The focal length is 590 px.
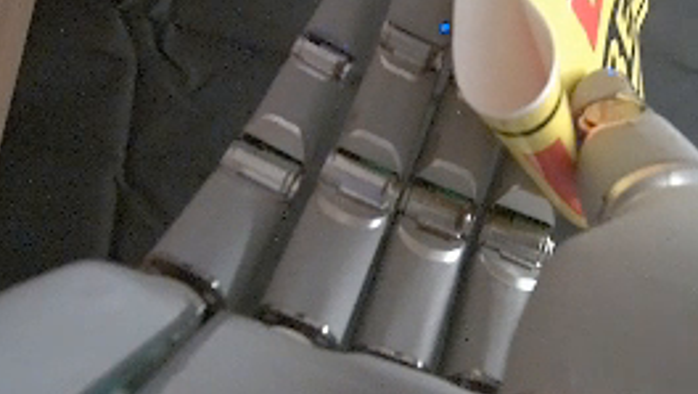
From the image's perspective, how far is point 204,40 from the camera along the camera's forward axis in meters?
0.491

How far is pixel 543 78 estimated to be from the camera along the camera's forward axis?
10.1 cm

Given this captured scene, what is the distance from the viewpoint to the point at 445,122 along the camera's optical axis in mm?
120

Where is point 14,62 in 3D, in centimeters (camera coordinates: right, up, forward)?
(-22.9, 8.6, 45.4)

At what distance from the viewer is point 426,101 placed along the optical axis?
0.398ft

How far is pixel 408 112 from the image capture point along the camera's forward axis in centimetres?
12.0

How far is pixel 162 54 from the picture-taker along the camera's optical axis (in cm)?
48.3

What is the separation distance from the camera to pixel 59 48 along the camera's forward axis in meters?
0.470

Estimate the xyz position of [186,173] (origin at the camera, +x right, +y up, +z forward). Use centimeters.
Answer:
(-12.2, 1.6, 48.0)

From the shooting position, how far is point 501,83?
10.1 cm

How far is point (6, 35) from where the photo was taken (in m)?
0.432

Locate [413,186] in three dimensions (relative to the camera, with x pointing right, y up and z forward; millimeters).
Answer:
(13, 2, 116)
